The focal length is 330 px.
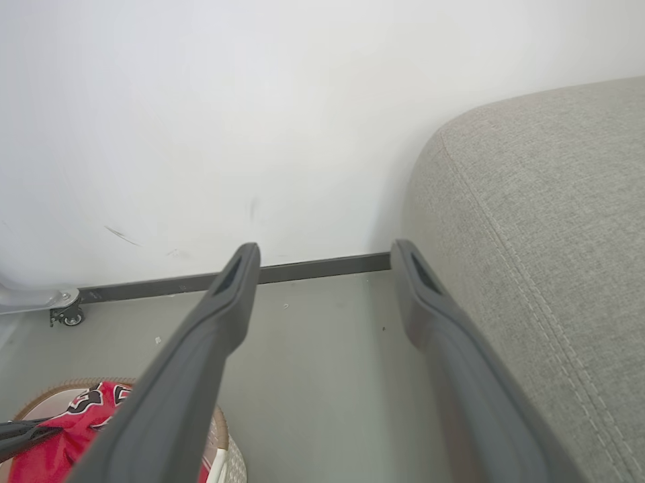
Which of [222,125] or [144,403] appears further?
[222,125]

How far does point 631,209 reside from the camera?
18.3cm

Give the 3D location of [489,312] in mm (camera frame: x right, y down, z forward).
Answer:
(105, 45, 211)

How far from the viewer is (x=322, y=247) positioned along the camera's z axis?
60.0cm

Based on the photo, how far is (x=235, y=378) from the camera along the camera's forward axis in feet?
1.732

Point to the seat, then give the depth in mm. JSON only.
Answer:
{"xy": [583, 234], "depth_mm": 187}

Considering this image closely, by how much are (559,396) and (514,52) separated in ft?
1.207

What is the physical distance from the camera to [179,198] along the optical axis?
0.523 meters

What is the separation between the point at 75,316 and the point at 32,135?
38.1 centimetres

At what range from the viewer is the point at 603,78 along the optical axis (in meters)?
0.384

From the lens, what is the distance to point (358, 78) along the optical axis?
39.4cm

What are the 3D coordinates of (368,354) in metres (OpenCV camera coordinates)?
(0.073, 0.177, 0.525)

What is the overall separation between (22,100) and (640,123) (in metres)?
0.656

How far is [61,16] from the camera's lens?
0.346m

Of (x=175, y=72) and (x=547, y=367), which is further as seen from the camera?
(x=175, y=72)

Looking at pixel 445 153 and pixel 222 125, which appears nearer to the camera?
pixel 445 153

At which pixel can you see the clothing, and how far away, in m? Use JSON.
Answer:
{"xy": [85, 416], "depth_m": 0.319}

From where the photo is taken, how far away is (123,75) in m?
0.392

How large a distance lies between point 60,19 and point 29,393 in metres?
0.612
